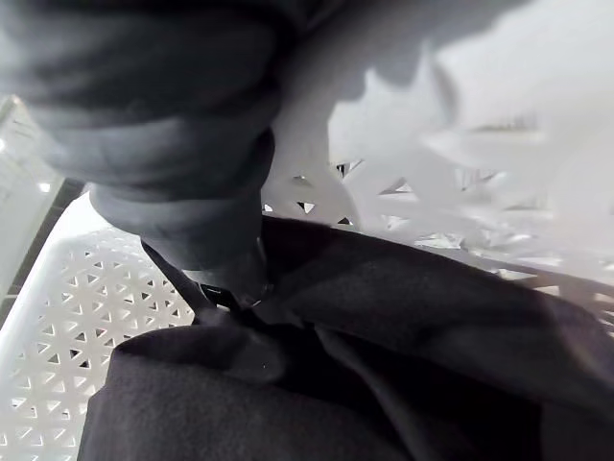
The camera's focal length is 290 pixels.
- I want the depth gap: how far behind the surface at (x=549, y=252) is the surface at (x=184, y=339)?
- about 2.6 cm
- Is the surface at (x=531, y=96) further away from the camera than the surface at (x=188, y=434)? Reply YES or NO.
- NO
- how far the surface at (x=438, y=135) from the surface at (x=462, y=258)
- about 4.8 cm
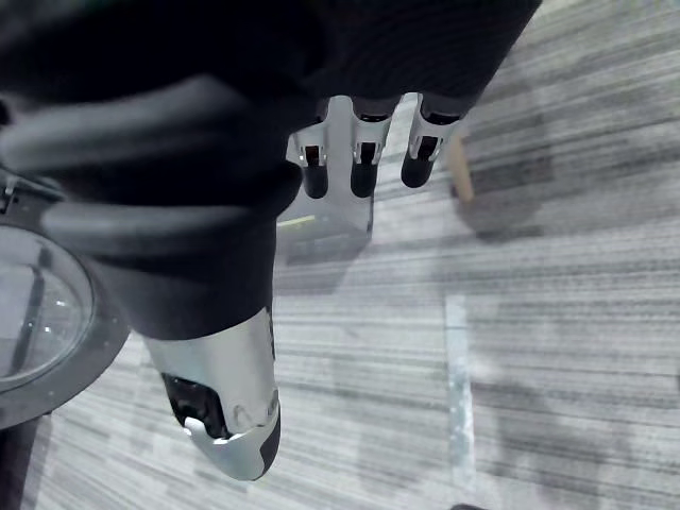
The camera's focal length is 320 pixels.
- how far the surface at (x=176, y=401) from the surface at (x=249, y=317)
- about 2.9 cm
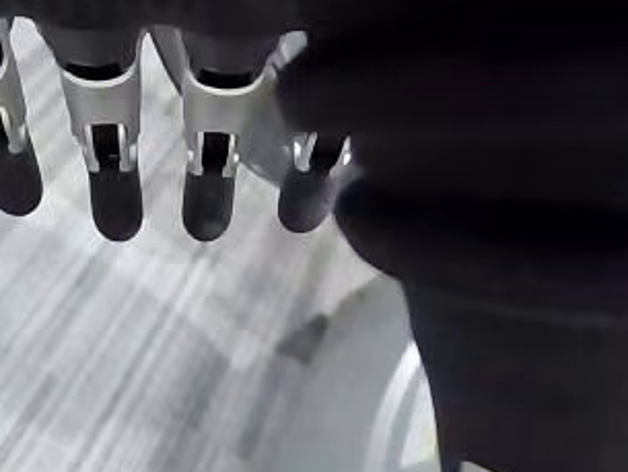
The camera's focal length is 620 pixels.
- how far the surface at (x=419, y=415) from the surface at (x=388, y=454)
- about 4.1 cm
